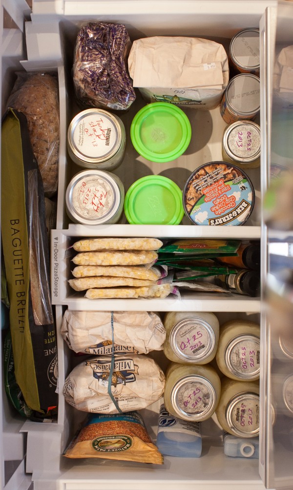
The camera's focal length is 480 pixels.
As the crow flies, the sealed glass jar at column 239, row 350 to the bread in clear plastic bag at column 40, row 121 is 46 cm.
Measured from the camera, the jar with screw band lid at column 96, row 139 is 74 cm away.
The true width of the green plastic lid at column 160, row 132 is 10 cm.
